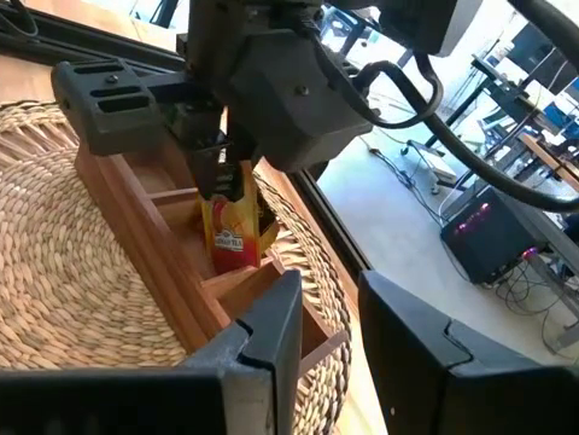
> Of the spot at x=438, y=328 and the spot at x=141, y=239, is the latter farther from the camera? Write 1 for yes and 0 for no.
1
> Which is nearer to us in this shot, the spot at x=567, y=98 or the spot at x=370, y=231?
the spot at x=370, y=231
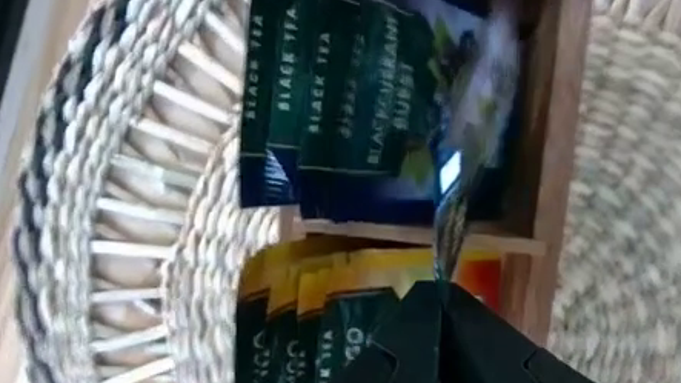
> Of the spot at x=564, y=313 and the spot at x=269, y=79, is the latter farther from the camera? Write 1 for yes and 0 for no.
0
> Which is nearer to us in this shot, the spot at x=395, y=168 or the spot at x=577, y=291?
the spot at x=395, y=168
